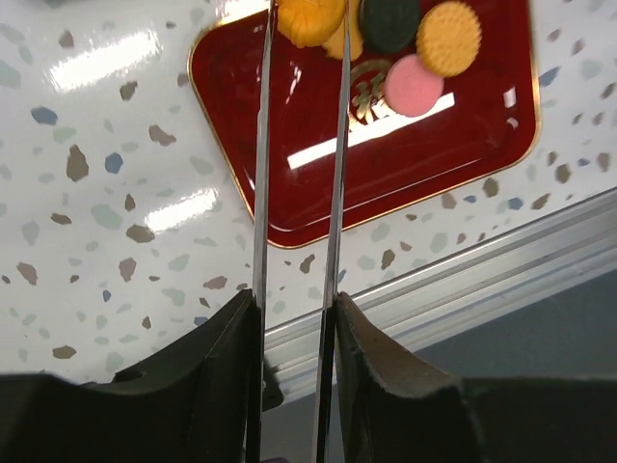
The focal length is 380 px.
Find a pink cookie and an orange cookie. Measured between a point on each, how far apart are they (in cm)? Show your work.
Pink cookie: pixel (412, 87), depth ~ 27.7 cm
Orange cookie: pixel (448, 39), depth ~ 26.1 cm
Difference in the image plane ~ 3.5 cm
Depth difference = 27.7 - 26.1 = 1.6 cm
Distance = sqrt(difference in the image plane**2 + depth difference**2) = sqrt(3.5**2 + 1.6**2) = 3.8 cm
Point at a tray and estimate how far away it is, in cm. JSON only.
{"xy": [480, 127], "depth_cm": 30.7}
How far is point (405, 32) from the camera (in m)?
0.255
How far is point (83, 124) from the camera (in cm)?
26.2
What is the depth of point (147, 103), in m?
0.263
